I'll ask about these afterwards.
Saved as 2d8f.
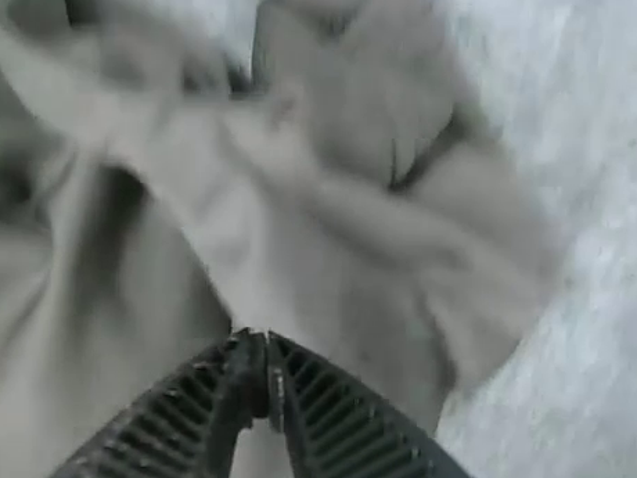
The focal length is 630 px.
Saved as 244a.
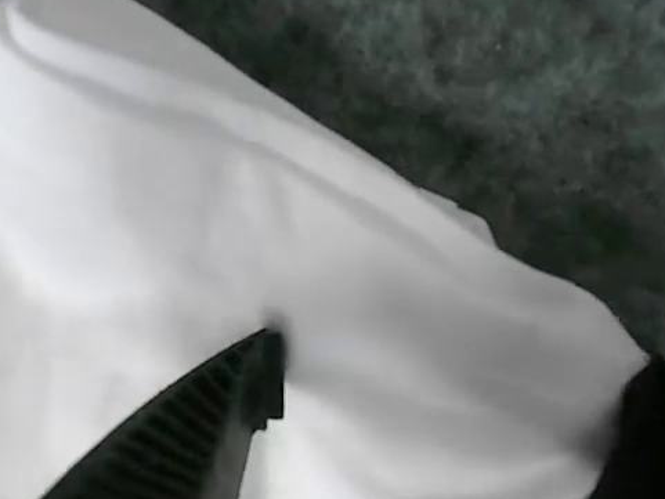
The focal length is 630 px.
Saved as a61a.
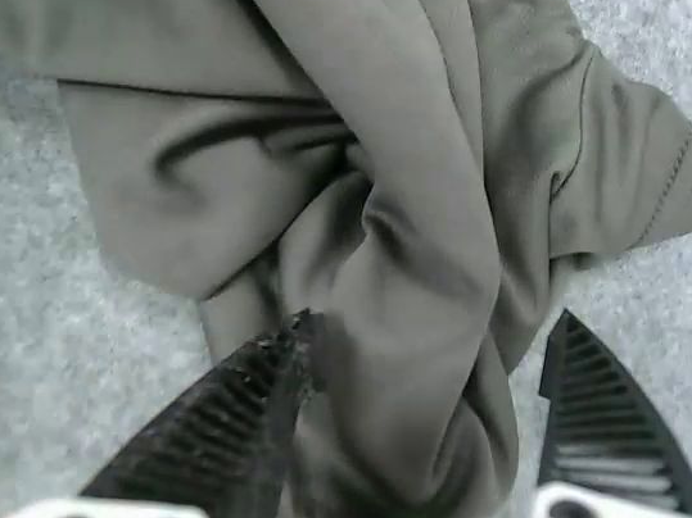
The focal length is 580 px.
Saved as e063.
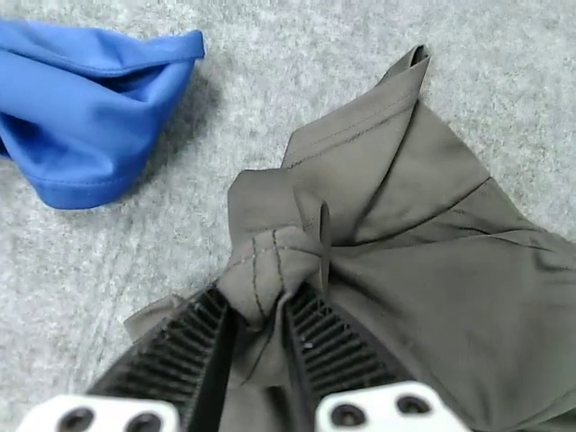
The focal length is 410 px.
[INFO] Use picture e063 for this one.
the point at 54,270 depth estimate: 8.5 in.
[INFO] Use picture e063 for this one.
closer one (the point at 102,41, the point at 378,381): The point at 378,381.
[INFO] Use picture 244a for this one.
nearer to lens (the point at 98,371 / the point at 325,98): The point at 325,98.
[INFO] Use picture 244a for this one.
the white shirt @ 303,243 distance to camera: 4.2 in.
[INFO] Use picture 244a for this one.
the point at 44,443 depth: 5.5 in.
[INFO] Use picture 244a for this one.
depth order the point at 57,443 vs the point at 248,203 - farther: The point at 57,443.
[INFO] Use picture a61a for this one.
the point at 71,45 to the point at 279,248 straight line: 3.0 in.
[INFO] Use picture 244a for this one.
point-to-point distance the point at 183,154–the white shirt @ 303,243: 1.0 in.
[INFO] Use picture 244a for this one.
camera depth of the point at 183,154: 4.1 in.
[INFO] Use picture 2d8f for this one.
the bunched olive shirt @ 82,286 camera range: 6.4 in.
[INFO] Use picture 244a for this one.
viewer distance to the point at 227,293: 4.5 in.
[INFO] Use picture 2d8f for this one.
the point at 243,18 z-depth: 6.3 in.
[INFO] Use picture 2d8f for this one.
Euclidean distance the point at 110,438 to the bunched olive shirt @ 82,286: 2.9 in.
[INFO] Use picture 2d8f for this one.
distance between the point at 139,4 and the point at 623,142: 5.3 in.
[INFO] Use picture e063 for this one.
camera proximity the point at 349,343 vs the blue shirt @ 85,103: The point at 349,343.
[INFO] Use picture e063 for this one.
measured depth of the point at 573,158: 9.2 in.
